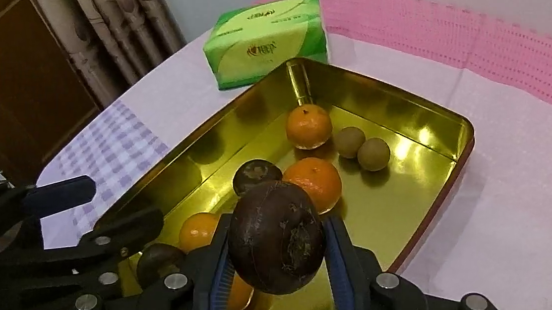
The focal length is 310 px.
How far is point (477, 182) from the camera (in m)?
0.19
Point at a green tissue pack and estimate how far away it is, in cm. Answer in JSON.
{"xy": [251, 40], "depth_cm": 30.6}
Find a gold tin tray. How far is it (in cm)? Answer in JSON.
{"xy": [386, 207], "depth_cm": 20.2}
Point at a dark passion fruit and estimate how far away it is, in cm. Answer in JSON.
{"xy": [276, 236], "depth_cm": 9.3}
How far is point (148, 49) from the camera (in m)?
1.06
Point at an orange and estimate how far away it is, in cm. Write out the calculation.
Pixel: (317, 176)
Edge pixels: (296, 162), (338, 199)
Apparent span = sqrt((338 - 296)^2 + (199 - 162)^2) = 56 px
True span: about 3.8 cm
Depth = focal length * true span / apparent span = 310 * 3.8 / 56 = 21.0 cm
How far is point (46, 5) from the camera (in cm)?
72.3
